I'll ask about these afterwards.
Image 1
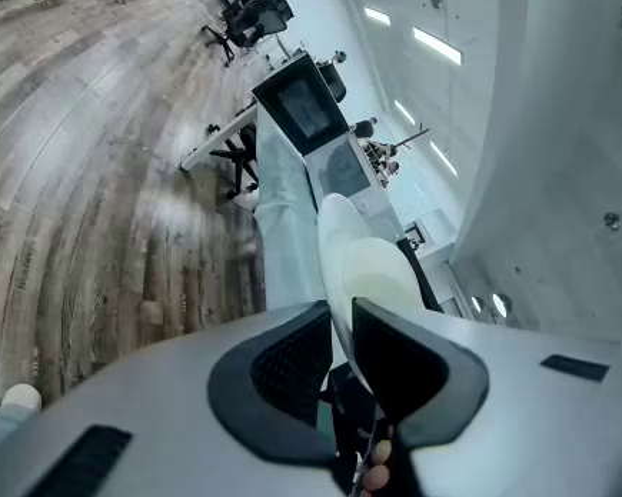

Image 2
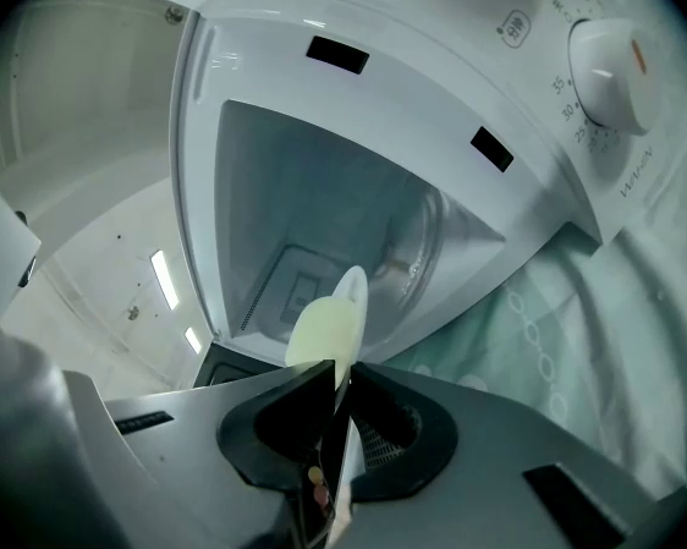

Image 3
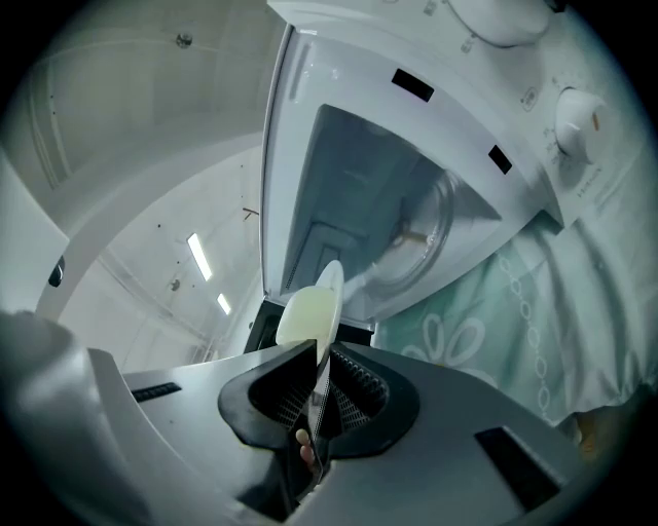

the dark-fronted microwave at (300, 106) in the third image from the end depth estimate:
27.4 inches
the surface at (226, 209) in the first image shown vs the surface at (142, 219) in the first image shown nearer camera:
The surface at (142, 219) in the first image shown
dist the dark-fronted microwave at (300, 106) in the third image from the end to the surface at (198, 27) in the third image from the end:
117.0 inches
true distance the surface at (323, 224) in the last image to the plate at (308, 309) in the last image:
12.8 inches
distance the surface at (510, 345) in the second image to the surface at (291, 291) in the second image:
13.5 inches
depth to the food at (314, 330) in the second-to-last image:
5.6 inches
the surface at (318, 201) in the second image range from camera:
13.8 inches
